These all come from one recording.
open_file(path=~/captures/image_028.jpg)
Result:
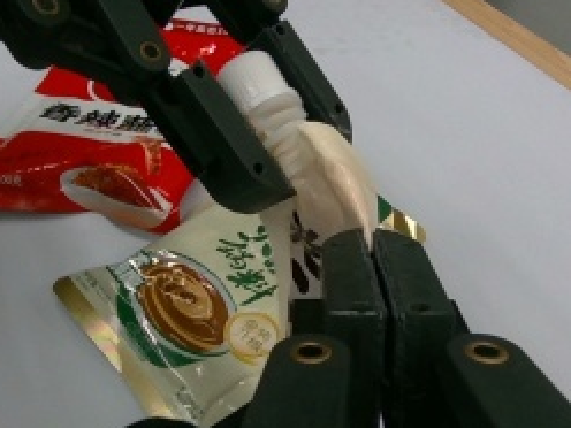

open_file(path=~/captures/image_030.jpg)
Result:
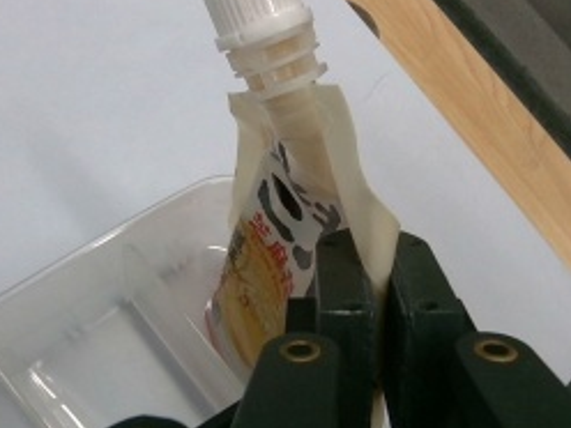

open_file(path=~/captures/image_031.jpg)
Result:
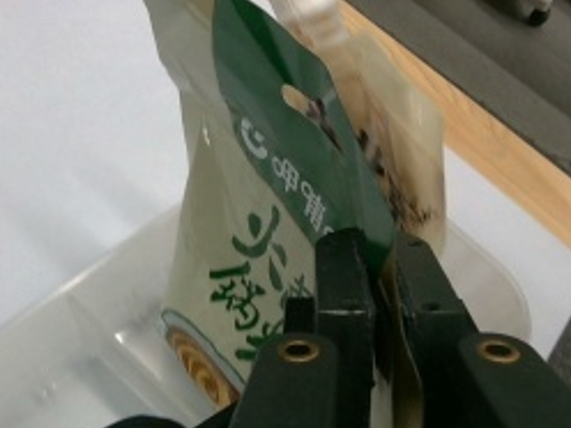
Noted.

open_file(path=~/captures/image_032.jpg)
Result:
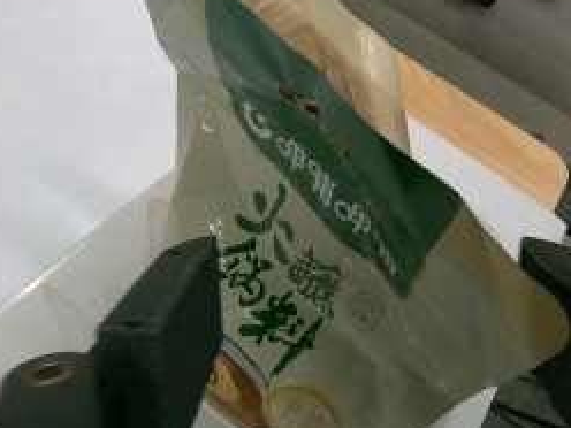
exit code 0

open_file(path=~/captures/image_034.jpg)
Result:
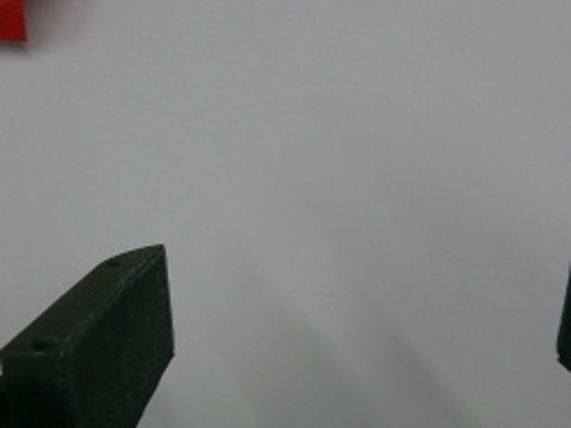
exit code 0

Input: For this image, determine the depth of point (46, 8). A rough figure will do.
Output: Around 208mm.
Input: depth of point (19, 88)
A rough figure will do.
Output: Around 182mm.
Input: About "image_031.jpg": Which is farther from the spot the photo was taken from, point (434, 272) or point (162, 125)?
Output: Point (162, 125).
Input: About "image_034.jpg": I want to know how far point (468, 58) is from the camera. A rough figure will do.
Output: Around 214mm.
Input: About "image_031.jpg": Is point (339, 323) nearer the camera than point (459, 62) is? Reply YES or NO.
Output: YES.
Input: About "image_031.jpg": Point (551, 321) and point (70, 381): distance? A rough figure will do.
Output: Around 267mm.
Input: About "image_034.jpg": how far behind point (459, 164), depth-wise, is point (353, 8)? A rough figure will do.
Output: Around 50mm.
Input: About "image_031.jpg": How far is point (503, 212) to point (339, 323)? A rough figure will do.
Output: Around 293mm.
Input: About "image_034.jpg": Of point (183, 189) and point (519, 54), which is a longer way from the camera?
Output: Point (519, 54).
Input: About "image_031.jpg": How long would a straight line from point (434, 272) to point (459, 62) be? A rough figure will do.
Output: Around 1507mm.
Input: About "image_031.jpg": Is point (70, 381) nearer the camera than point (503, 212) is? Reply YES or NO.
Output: YES.
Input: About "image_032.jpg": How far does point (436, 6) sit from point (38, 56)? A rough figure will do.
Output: Around 1554mm.
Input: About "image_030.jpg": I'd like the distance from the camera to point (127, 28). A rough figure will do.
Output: Around 275mm.
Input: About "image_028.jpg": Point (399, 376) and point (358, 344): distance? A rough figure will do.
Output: Around 8mm.
